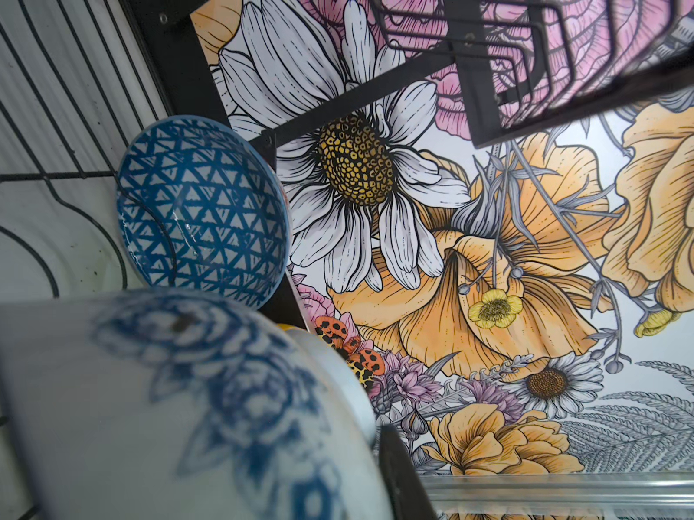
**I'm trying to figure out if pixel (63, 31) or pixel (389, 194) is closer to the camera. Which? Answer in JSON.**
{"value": "pixel (63, 31)"}

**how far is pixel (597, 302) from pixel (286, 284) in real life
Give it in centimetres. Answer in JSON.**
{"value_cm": 37.6}

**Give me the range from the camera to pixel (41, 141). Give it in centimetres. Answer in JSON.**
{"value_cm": 15.9}

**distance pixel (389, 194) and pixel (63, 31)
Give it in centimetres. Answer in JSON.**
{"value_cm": 28.1}

